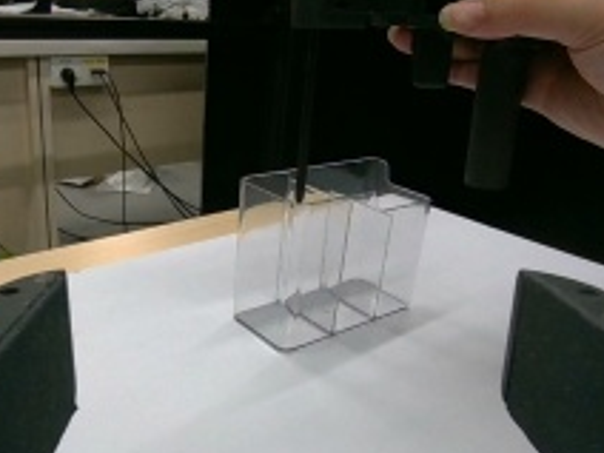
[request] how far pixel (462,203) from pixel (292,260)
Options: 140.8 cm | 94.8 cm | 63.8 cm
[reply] 94.8 cm
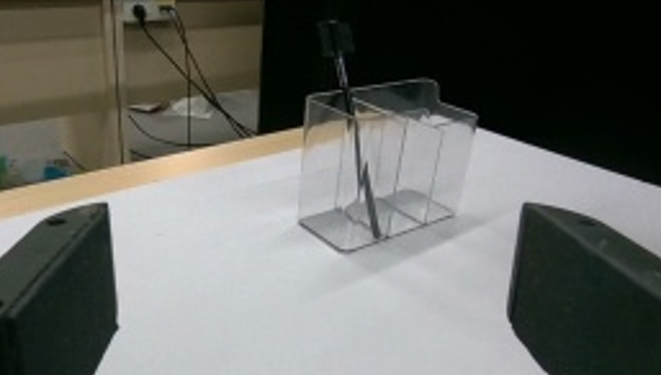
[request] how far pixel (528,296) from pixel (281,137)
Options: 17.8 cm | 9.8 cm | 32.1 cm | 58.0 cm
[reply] 58.0 cm
